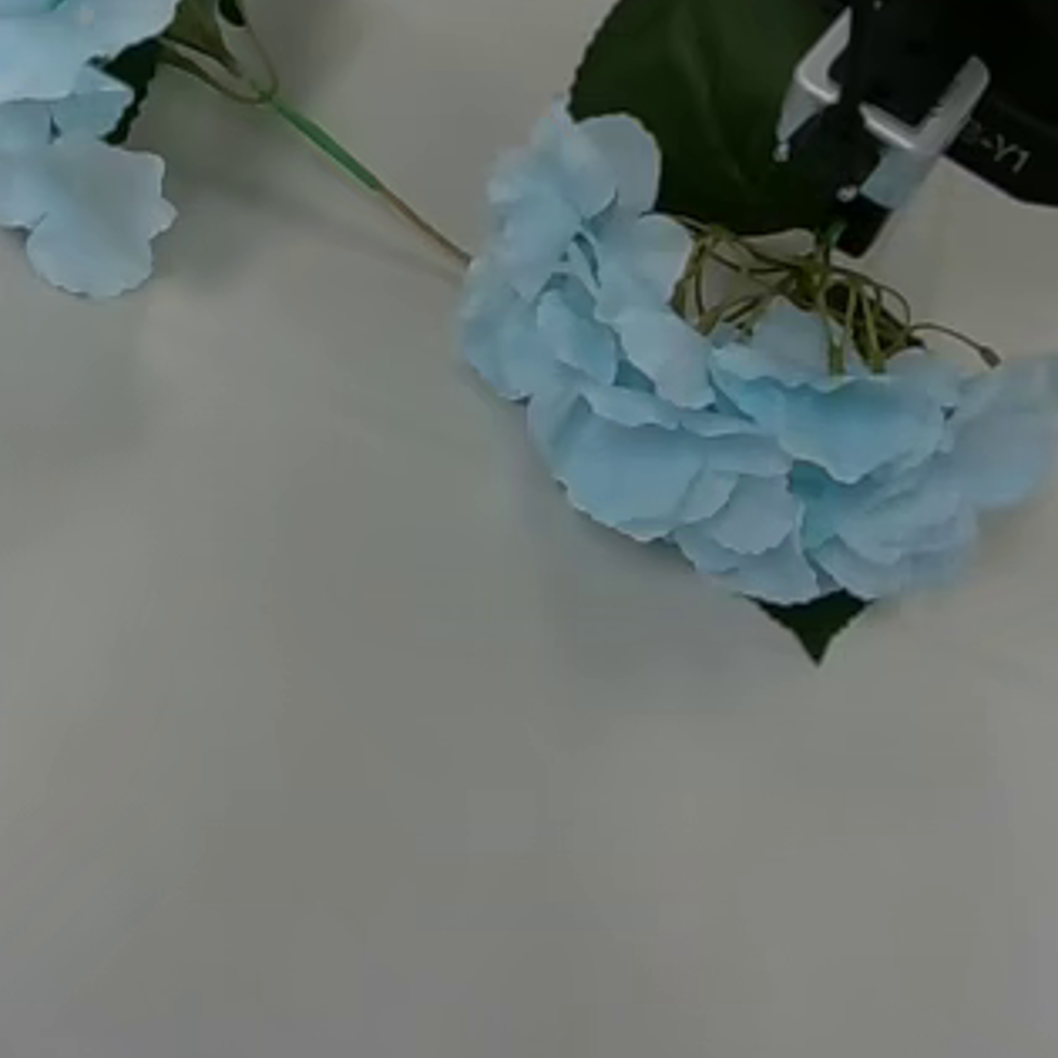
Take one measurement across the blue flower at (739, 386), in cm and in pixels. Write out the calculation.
True size ≈ 16.3 cm
Opposite edges: (485, 251), (983, 516)
Apparent size = √((983 − 485)² + (516 − 251)²) = 564 px
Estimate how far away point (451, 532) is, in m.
0.368
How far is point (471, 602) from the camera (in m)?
0.360
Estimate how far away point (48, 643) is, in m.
0.316
